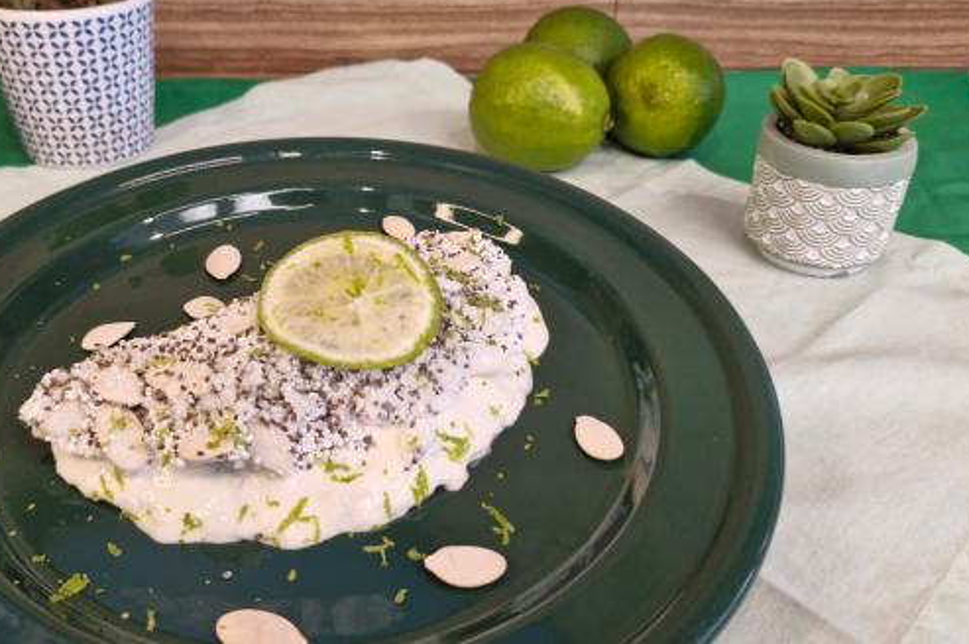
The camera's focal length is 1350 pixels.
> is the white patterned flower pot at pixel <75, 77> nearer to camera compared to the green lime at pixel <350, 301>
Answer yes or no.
no
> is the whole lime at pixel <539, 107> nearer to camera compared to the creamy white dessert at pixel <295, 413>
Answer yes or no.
no
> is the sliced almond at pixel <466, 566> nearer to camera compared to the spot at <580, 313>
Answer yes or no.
yes
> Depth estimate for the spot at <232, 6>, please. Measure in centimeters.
Somewhere near 61.0 cm.
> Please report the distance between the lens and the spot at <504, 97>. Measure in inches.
About 19.8 in.
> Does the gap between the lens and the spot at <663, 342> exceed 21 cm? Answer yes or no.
yes
